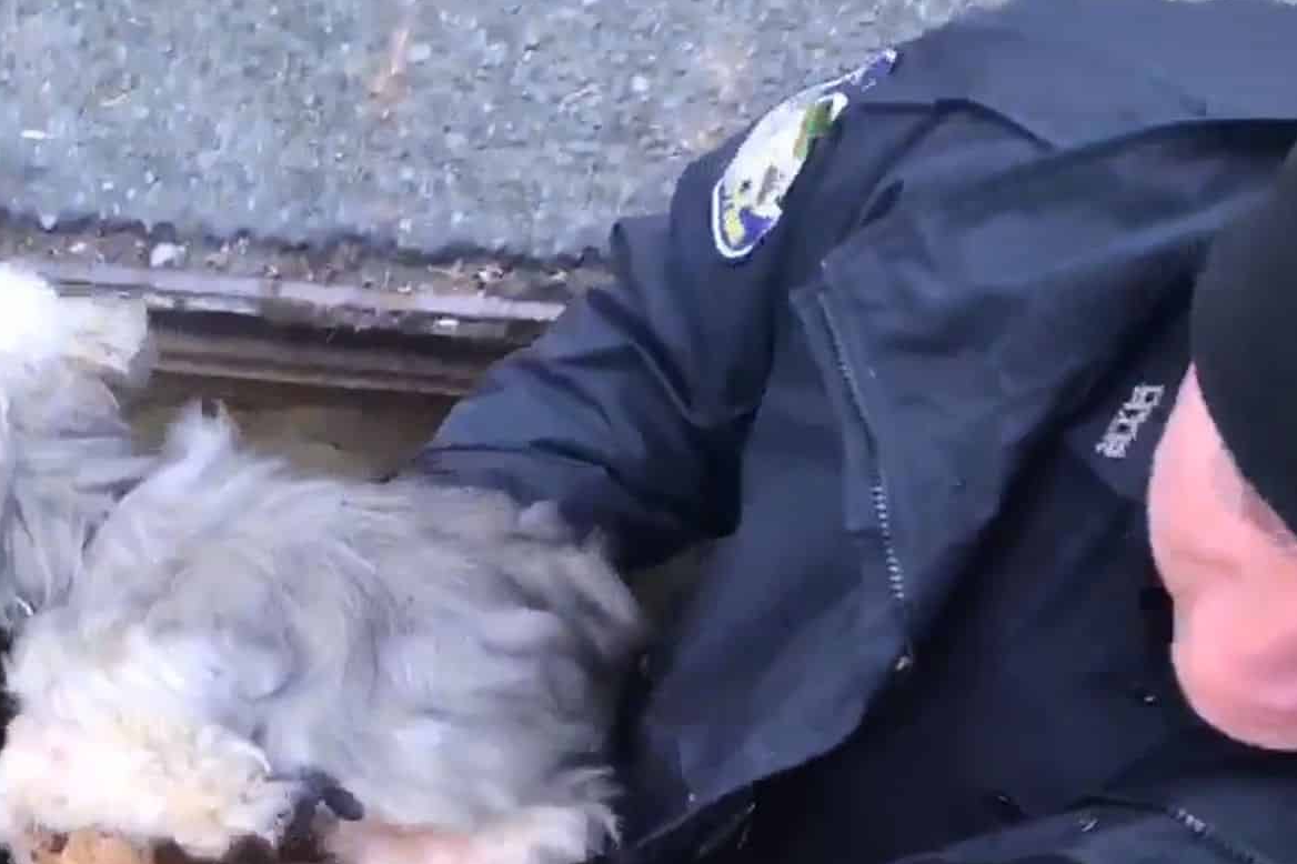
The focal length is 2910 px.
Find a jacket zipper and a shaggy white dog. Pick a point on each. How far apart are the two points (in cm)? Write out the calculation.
Jacket zipper: pixel (876, 464), depth: about 124.7 cm
Shaggy white dog: pixel (217, 622), depth: about 117.7 cm
Difference in the image plane: about 28.4 cm
Depth difference = 124.7 - 117.7 = 7.0 cm
Straight-line distance = sqrt(difference in the image plane^2 + depth difference^2) = sqrt(28.4^2 + 7.0^2) = 29.2 cm
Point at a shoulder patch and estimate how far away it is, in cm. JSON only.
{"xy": [780, 157], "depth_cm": 138.2}
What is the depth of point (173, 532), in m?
1.22
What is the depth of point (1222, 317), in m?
1.04
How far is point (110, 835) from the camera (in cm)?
117.7
